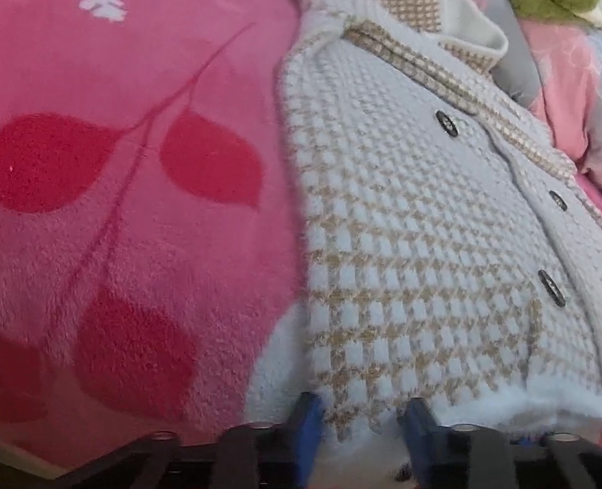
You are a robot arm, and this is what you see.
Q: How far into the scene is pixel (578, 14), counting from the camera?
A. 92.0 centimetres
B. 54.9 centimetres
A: B. 54.9 centimetres
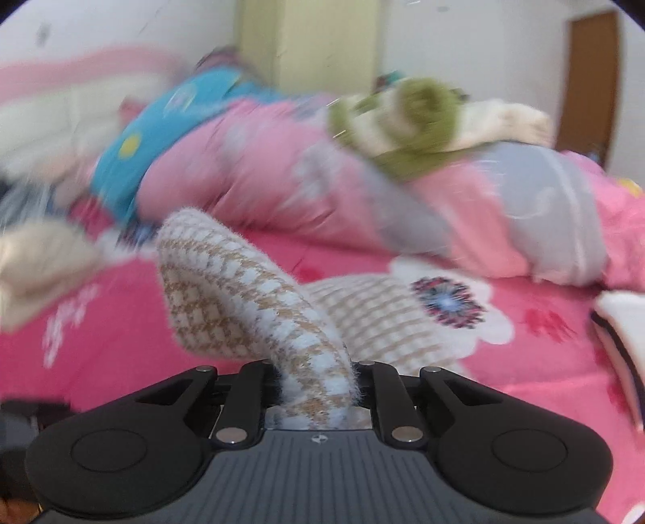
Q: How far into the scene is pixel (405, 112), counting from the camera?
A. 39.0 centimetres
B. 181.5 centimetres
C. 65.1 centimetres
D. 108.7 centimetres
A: A. 39.0 centimetres
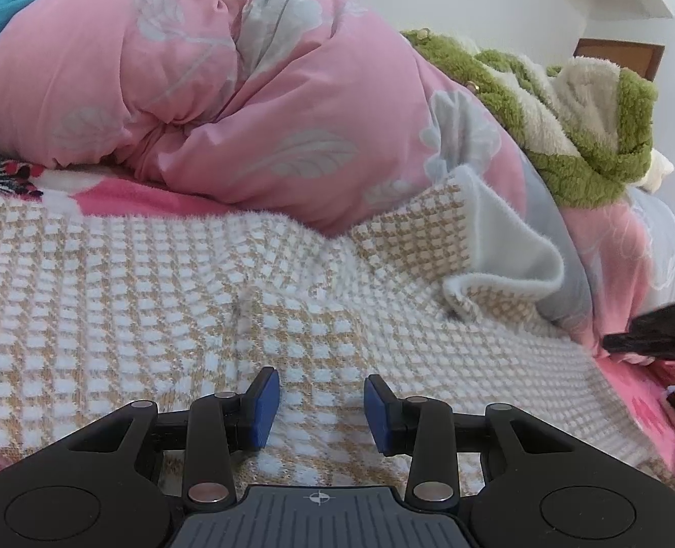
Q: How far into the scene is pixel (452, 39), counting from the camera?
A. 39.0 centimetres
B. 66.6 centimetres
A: A. 39.0 centimetres
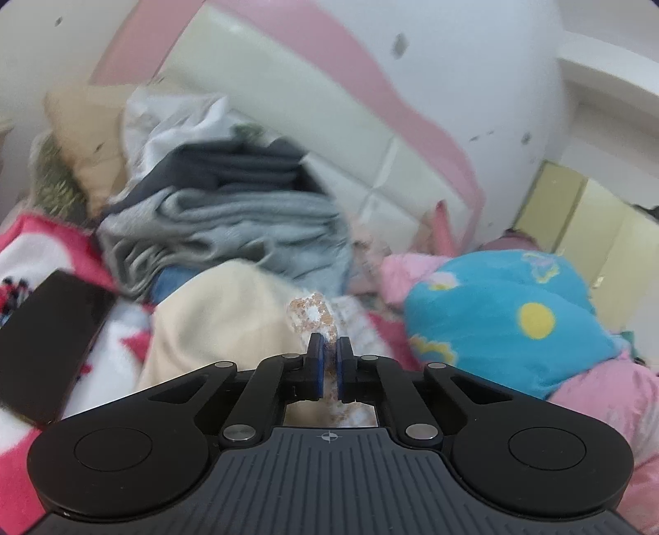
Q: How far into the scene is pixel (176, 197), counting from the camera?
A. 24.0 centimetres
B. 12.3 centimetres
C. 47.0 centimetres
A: A. 24.0 centimetres
